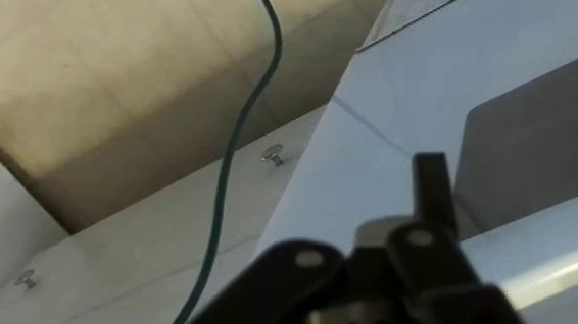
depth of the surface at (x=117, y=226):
1.164 meters
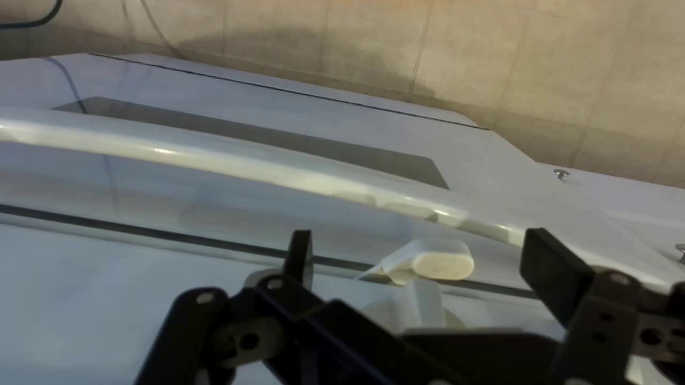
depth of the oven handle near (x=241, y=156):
0.222 meters
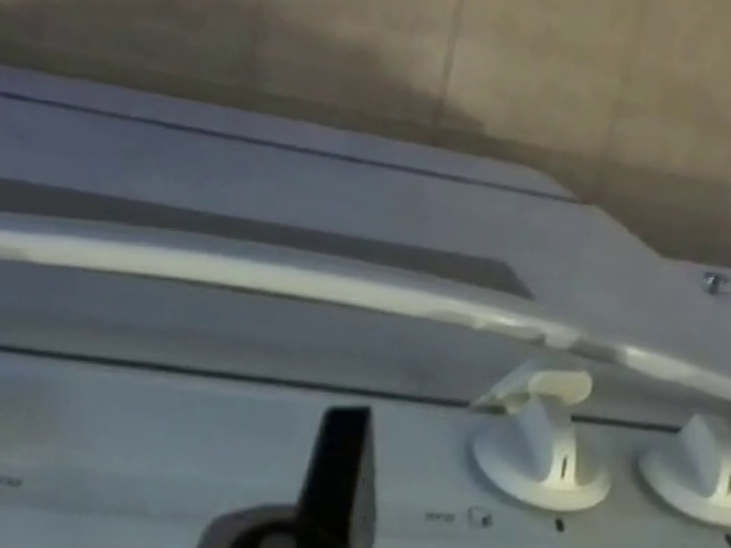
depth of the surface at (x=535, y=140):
1.297 meters
